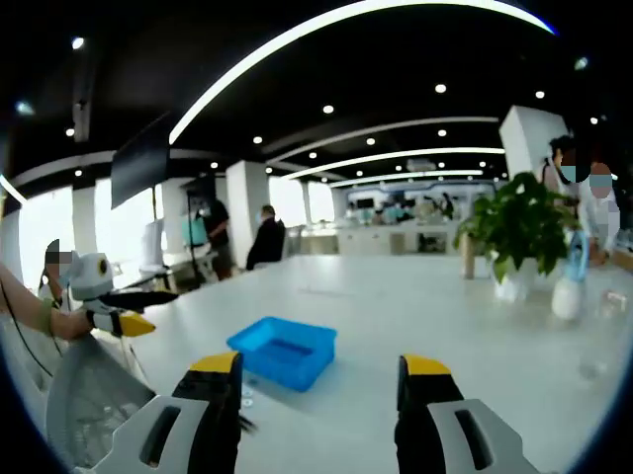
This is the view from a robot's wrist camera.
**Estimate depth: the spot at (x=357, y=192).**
496.5 cm

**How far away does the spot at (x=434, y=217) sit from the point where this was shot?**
400.1 cm

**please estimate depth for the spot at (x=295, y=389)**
27.2 cm

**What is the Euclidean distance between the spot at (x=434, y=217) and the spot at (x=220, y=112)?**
444.5 cm

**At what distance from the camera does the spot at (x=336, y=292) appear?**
68.5 cm

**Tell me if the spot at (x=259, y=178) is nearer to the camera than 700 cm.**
Yes

